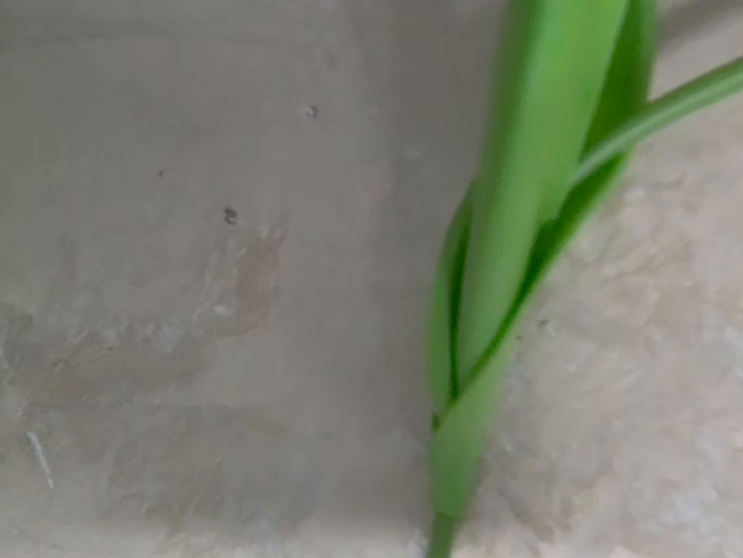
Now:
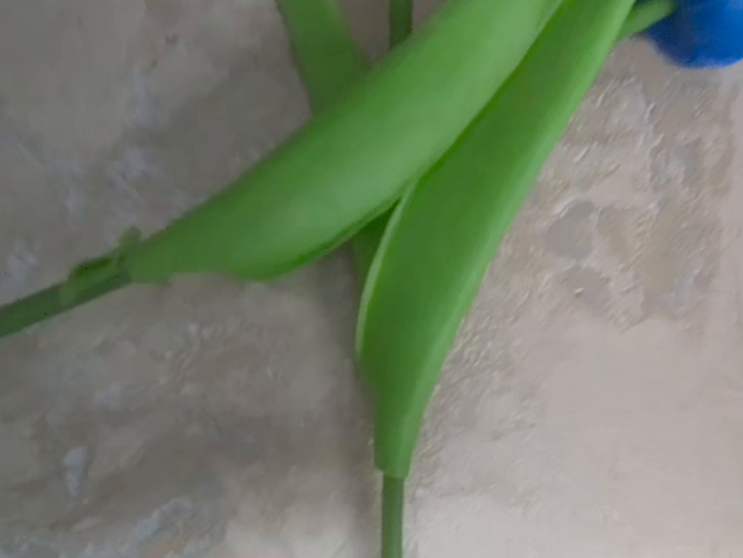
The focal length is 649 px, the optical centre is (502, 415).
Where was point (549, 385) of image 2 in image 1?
out of view
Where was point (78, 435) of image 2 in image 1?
out of view
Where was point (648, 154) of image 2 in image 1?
out of view
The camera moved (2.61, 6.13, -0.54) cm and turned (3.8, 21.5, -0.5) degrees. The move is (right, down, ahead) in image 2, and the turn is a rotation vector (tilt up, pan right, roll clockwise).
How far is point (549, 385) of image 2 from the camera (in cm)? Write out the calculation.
In image 1: out of view, so can't triangulate
Estimated depth ≈ 16.0 cm
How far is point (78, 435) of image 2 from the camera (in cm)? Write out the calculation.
In image 1: out of view, so can't triangulate
Estimated depth ≈ 12.8 cm
